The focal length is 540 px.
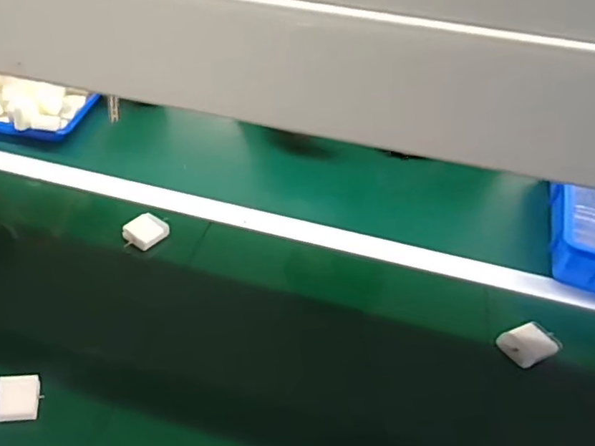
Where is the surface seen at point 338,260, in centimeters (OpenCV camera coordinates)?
(4.9, 5.4, 76.0)

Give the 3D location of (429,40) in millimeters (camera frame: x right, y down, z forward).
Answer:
(36, -52, 176)

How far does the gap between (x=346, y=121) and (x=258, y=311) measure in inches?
19.28

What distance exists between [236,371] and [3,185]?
2.067 ft

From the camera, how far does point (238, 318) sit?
0.662 meters

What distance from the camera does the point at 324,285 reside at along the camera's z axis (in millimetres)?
769

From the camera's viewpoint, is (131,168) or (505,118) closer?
(505,118)

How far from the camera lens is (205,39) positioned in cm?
18.3

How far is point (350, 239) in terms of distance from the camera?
2.395 feet

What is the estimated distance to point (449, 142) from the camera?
190 mm

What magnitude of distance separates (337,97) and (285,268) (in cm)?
61.3

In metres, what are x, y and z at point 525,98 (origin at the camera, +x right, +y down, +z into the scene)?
(0.064, -0.035, 0.183)

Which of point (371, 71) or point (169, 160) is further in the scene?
point (169, 160)

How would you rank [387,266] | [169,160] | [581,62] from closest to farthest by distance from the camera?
[581,62] < [387,266] < [169,160]

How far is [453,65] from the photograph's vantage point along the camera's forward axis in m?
0.180

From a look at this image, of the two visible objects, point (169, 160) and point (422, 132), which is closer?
point (422, 132)

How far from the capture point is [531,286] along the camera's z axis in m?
0.722

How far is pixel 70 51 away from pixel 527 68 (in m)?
0.147

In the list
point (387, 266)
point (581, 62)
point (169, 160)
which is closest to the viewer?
point (581, 62)

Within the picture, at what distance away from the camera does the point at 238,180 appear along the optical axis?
0.843 m

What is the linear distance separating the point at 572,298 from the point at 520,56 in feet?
2.047

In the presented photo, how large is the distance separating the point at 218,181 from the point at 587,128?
0.694 m

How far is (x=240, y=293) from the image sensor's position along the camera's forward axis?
0.658 meters
